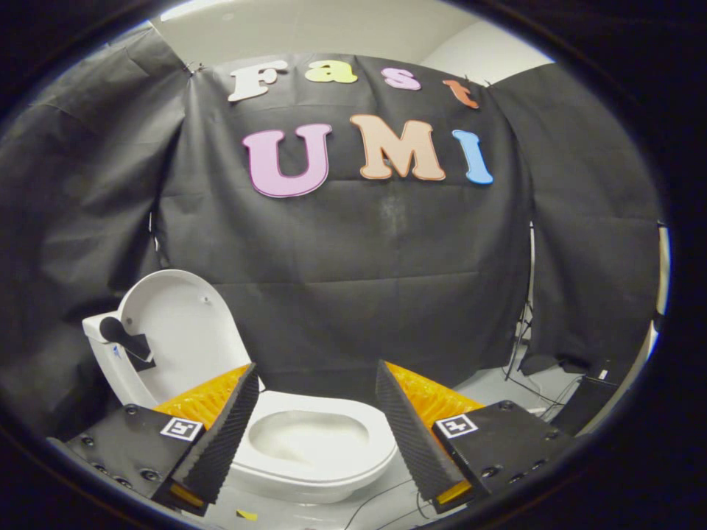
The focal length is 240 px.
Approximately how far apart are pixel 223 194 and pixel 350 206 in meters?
0.432

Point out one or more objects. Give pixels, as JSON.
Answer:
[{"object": "black stand leg", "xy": [520, 346]}, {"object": "white toilet", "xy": [317, 459]}, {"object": "dark box", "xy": [585, 400]}, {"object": "black handle block", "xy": [128, 339]}]

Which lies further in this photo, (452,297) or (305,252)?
(452,297)

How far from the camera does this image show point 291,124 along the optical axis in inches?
27.53

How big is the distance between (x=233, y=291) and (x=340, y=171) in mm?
577

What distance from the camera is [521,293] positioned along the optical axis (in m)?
0.958

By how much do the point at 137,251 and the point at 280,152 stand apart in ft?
1.987

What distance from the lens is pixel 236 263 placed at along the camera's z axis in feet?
2.374

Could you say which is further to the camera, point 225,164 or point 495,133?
point 495,133

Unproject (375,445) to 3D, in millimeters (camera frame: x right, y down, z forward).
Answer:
(53, 363, 309)

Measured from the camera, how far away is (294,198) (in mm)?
734

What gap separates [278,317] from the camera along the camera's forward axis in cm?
75.2

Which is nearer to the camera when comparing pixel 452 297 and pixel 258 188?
pixel 258 188

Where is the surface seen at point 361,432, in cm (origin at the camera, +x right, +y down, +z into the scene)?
(2.9, 37.2, 36.2)

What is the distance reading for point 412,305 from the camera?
2.656ft

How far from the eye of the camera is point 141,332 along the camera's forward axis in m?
0.284

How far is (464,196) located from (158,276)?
3.220 ft

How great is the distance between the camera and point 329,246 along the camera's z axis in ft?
2.484
